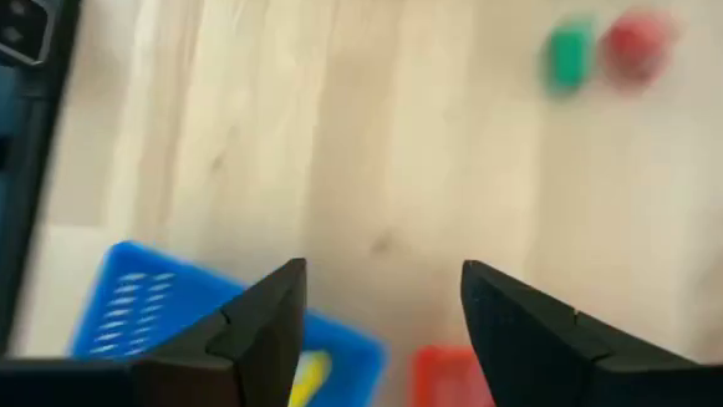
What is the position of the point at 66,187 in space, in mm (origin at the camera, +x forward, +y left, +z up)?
(271, 203, 11)

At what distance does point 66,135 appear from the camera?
276 millimetres

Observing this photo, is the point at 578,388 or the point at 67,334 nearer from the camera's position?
the point at 578,388

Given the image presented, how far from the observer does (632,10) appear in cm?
26.4

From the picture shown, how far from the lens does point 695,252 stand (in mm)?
244

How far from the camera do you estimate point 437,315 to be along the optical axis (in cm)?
24.7

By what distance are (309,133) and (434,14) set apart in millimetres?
116

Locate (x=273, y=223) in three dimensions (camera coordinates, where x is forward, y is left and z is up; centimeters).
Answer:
(26.0, 5.7, -1.3)

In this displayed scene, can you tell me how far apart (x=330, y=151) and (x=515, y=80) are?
5.02 inches

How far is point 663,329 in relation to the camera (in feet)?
0.785

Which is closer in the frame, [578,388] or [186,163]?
[578,388]

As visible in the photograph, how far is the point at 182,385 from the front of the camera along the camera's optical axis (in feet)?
0.136

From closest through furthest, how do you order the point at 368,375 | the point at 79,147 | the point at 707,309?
the point at 368,375
the point at 707,309
the point at 79,147

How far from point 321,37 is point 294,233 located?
0.436 feet

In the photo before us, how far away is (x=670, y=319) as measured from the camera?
0.240m

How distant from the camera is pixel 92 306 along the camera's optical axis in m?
0.203

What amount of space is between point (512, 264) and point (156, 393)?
24.0 centimetres

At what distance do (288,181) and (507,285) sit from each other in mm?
194

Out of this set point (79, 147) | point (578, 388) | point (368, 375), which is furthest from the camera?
point (79, 147)

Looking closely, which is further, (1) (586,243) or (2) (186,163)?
(2) (186,163)

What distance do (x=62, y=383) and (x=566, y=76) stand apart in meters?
0.283

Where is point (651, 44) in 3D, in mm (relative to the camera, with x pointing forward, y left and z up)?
(242, -171, 94)

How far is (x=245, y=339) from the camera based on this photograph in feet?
0.207
